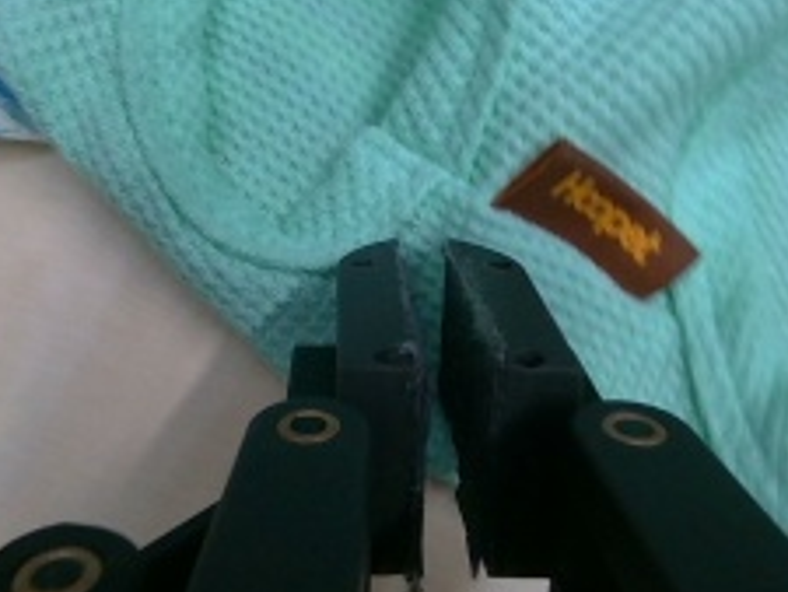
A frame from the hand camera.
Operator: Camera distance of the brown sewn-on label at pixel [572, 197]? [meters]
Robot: 0.103 meters
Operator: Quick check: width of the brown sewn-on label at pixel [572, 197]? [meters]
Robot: 0.011 meters
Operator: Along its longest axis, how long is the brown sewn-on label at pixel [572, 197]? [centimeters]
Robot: 2.5 centimeters
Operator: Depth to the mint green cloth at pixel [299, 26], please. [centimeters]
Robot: 11.2 centimeters
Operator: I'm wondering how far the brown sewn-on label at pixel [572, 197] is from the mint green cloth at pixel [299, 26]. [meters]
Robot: 0.047 meters
